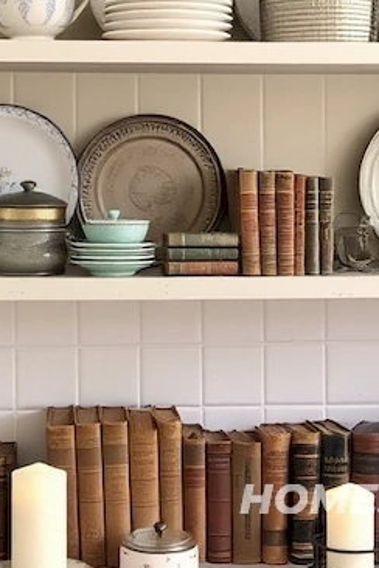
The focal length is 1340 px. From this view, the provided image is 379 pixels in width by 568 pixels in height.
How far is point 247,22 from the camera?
2.24 metres

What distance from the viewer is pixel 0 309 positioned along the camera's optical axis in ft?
7.49

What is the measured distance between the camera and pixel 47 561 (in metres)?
2.02

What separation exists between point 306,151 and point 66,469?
676 millimetres

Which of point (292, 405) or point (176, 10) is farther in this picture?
point (292, 405)

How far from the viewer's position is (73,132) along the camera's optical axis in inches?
89.0

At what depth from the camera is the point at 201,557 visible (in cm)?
222

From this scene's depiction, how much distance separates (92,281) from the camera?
2.03m

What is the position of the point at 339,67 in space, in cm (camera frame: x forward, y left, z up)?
(216, -24, 35)

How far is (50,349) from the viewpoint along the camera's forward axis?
2.30m

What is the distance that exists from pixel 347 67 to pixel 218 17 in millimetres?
263

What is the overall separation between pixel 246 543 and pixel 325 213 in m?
0.54

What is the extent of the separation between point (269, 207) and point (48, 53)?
422 mm

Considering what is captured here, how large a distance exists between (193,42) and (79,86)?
0.32 meters

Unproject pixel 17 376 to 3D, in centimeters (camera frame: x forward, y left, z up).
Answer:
(230, 29, -16)

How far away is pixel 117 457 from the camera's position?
214cm

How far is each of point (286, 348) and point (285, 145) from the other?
0.35 metres

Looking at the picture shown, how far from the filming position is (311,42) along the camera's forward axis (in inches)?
80.3

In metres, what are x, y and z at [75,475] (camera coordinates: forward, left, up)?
(2.15, 0.18, -0.30)
